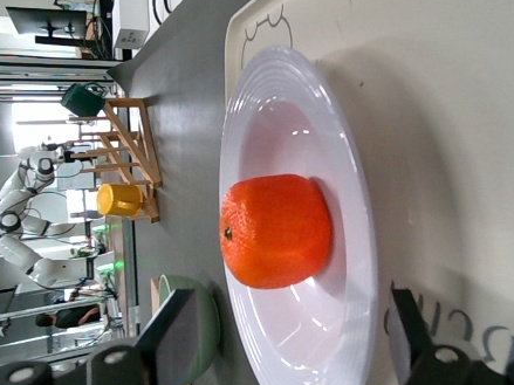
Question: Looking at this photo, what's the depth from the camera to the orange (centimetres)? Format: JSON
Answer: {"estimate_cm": 24.7}

